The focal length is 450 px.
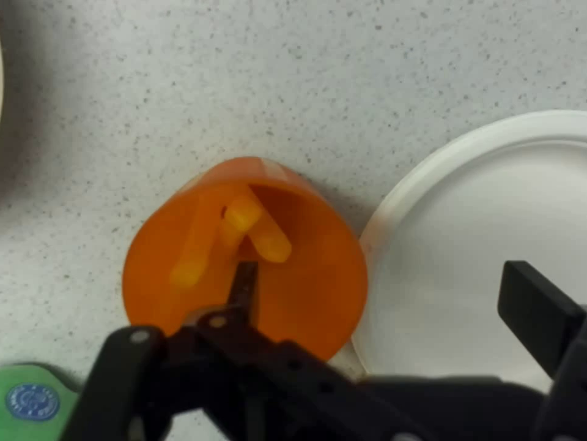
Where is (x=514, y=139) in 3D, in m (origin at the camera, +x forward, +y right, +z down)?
(0.206, 0.101, -0.037)

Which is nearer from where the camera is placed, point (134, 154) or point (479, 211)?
point (134, 154)

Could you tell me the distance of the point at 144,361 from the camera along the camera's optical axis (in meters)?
0.099

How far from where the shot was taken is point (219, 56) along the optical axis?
19.4 cm

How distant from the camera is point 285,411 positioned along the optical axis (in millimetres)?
86

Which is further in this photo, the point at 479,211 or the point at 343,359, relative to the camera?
the point at 343,359

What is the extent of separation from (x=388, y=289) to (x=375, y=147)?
79mm

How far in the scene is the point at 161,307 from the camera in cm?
17.1

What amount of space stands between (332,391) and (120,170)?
162mm

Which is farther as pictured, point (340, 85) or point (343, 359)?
point (343, 359)

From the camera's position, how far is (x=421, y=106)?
21.2cm

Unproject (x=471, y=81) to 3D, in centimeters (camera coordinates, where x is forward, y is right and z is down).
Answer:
(20.9, 8.3, -6.5)

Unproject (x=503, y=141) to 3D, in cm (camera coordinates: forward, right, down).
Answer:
(20.6, 9.6, -3.6)

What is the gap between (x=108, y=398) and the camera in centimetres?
8.8

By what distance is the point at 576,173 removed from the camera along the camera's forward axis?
0.229 meters

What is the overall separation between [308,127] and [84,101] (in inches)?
3.94

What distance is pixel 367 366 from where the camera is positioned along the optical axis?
0.250 meters

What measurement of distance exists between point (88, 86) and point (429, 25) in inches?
5.95

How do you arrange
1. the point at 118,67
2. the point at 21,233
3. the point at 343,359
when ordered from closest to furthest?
1. the point at 118,67
2. the point at 21,233
3. the point at 343,359

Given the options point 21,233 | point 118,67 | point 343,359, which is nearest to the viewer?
point 118,67

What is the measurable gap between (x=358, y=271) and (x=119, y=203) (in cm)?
11.9

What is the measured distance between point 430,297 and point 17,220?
21.8cm

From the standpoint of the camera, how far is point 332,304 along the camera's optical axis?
7.24 inches
